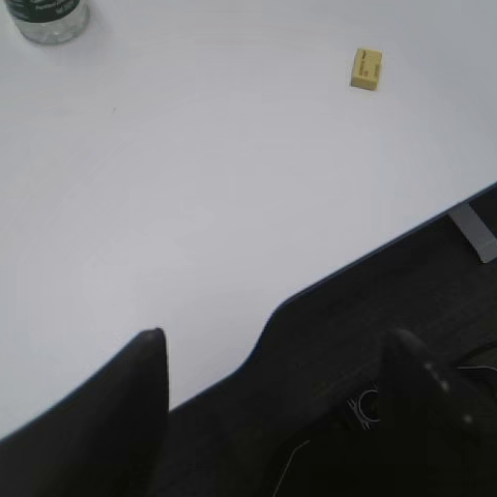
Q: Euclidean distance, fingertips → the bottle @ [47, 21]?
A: 14.8 inches
